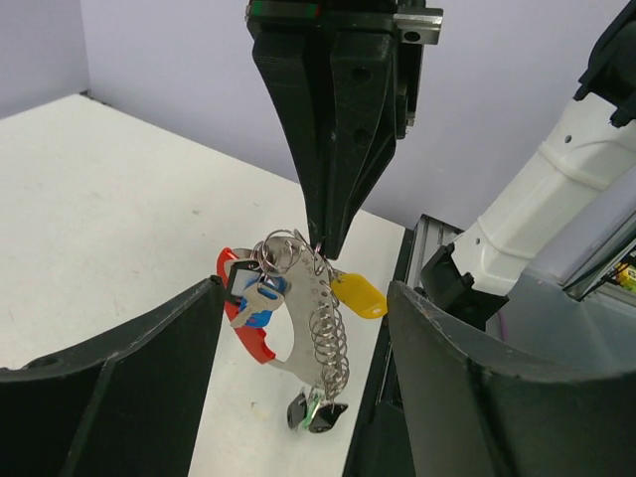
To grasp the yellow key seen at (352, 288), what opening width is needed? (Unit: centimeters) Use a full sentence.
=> A grasp on the yellow key seen at (352, 288) requires a jaw opening of about 1.9cm.
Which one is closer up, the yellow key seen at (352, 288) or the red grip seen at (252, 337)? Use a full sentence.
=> When the yellow key seen at (352, 288) and the red grip seen at (252, 337) are compared by distance to the camera, the closer is the yellow key.
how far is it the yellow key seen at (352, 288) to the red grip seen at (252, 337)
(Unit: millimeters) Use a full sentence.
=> The straight-line distance between the yellow key seen at (352, 288) and the red grip seen at (252, 337) is 108mm.
